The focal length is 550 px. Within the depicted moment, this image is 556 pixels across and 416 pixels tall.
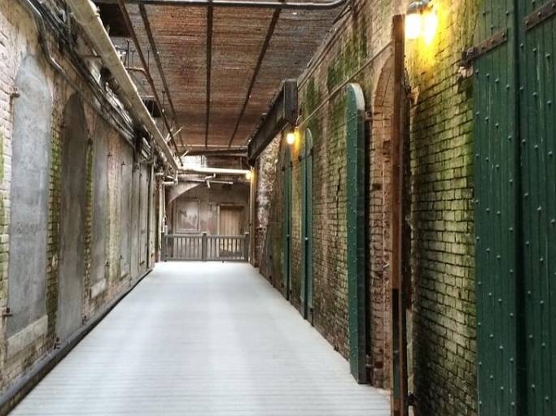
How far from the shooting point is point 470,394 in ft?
11.0

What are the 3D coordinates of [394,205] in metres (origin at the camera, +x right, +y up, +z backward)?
(0.79, 0.02, -3.76)

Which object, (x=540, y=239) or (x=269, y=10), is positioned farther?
(x=269, y=10)

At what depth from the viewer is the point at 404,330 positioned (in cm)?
376

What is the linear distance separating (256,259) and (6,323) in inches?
520

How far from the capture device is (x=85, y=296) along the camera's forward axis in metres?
7.33

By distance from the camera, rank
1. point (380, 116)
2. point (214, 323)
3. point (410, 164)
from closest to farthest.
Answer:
point (410, 164), point (380, 116), point (214, 323)

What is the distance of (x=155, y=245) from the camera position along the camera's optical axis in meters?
17.5

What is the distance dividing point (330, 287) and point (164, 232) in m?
14.0

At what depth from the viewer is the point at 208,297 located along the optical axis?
10.8 meters

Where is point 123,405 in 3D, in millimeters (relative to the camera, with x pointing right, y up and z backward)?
(-1285, -1635, -4543)

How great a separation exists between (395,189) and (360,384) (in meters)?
2.34

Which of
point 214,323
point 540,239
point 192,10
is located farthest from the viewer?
point 214,323

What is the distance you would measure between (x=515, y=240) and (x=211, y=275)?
12.6 meters

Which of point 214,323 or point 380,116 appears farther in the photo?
point 214,323

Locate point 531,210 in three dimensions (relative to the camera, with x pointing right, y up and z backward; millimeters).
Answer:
(1213, -11, -2699)

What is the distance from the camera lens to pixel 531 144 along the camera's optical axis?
269 cm

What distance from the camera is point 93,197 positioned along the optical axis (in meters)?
7.60

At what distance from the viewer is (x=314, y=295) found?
7914 millimetres

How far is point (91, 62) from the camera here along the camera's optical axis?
693cm

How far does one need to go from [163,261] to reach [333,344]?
1358 centimetres

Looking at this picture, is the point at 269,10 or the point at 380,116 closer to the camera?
the point at 380,116

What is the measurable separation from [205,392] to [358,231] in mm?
2056
